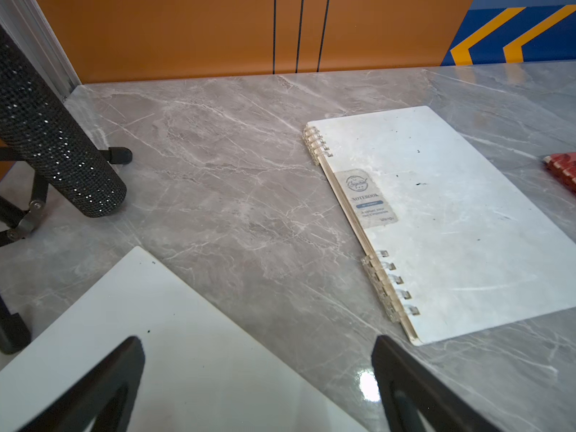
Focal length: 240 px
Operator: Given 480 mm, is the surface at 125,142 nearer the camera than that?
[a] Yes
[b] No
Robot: a
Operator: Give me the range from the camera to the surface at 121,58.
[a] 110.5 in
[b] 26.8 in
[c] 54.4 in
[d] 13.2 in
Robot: d
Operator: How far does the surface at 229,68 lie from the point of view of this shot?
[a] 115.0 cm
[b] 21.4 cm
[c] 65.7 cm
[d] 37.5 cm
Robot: d
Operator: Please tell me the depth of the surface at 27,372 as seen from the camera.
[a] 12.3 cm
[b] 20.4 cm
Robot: a
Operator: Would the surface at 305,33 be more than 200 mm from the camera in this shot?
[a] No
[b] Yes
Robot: b
